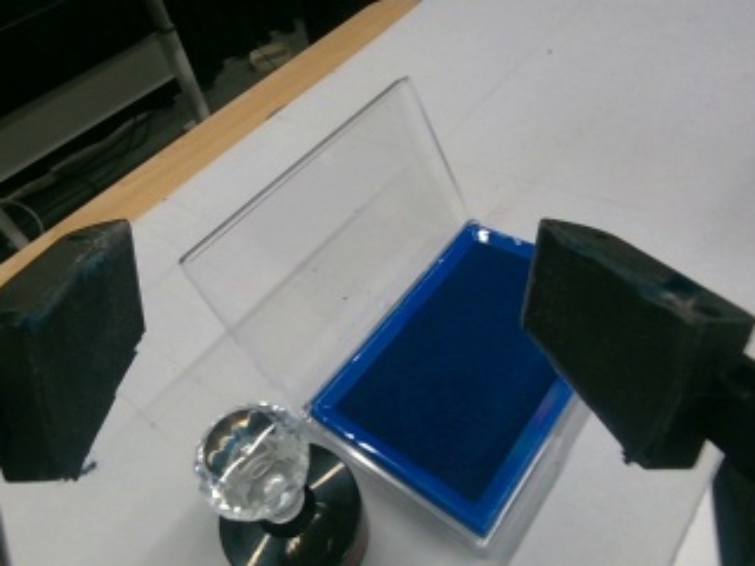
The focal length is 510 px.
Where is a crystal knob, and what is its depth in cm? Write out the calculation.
Location: (253, 451)
Edge pixels: (252, 406), (252, 520)
Apparent span = 520 - 406 = 114 px
Real span ~ 3.1 cm
Distance = focal length * real span / apparent span = 510 * 3.1 / 114 = 13.9 cm
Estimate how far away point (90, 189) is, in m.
1.793
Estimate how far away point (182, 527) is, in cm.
21.0
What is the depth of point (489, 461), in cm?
18.5
